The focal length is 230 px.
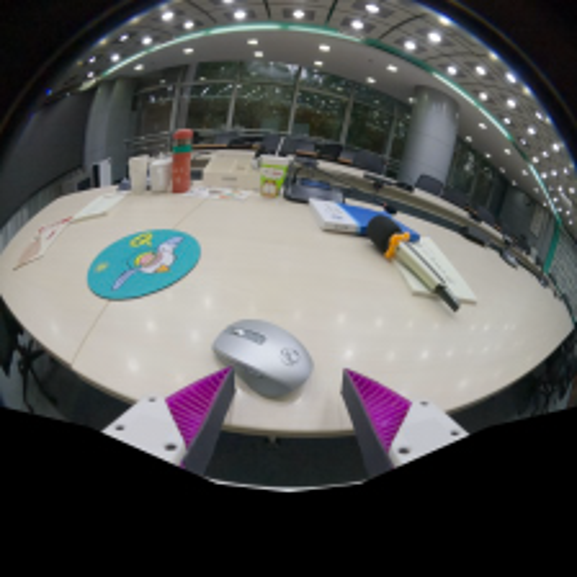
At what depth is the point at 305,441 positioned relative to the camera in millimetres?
786

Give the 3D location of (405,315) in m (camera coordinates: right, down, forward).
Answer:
(0.180, 0.043, 0.313)

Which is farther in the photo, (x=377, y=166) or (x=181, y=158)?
(x=377, y=166)

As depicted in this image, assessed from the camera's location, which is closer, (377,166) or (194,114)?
(377,166)

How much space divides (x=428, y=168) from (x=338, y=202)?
3.695 meters

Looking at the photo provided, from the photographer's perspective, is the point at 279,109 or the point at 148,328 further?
the point at 279,109

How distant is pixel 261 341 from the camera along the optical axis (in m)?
0.202

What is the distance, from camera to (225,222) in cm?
47.7

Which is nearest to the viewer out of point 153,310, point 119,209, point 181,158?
point 153,310

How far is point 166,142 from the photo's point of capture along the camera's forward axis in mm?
3757

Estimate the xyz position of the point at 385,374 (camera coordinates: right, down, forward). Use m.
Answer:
(0.108, 0.098, 0.224)

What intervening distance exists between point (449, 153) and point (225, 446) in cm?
485.4

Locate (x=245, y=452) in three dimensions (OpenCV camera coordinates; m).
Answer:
(-0.170, 0.652, 0.704)

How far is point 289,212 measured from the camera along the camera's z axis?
0.591m

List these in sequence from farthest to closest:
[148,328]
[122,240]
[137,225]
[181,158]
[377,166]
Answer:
[377,166], [181,158], [137,225], [122,240], [148,328]

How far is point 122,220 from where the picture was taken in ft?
1.448

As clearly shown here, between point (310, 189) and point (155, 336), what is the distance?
0.638 m

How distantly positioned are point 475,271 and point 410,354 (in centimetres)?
56.2

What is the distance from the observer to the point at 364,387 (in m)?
0.132

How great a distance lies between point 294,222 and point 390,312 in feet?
1.063

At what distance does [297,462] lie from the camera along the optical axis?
0.703 meters

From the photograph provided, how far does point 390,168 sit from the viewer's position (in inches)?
187.47

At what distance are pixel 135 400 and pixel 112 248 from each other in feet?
1.073
